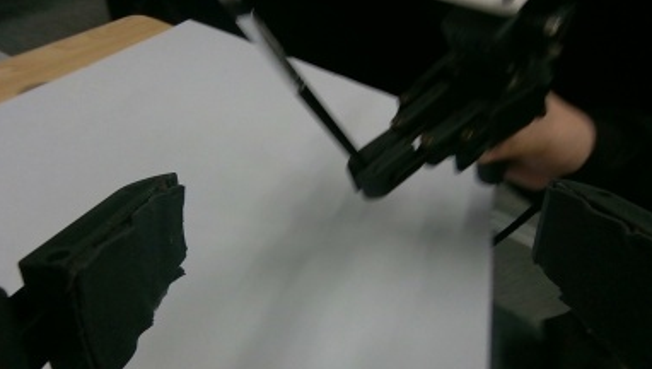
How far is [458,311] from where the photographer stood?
0.315 m

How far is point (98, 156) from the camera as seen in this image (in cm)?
33.9

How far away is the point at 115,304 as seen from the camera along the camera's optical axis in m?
0.066

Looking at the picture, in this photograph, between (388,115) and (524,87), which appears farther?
(388,115)

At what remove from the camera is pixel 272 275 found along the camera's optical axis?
0.296 meters

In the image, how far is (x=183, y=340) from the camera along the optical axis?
24.5cm

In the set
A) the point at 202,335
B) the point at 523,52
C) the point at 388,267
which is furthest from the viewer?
the point at 388,267

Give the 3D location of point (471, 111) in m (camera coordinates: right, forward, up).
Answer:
(0.088, 0.223, 0.044)

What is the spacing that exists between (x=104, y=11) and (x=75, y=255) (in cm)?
221.2

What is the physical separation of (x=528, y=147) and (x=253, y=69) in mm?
380

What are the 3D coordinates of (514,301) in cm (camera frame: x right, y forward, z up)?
(57.6, 113.5, -35.7)

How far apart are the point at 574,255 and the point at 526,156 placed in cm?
22.1

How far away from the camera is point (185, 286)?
27.2 cm

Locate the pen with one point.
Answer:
[287,64]

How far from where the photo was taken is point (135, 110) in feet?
1.305

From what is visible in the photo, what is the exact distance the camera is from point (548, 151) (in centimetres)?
27.3

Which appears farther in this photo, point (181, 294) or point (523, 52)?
point (181, 294)

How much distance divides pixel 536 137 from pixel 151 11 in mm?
1520
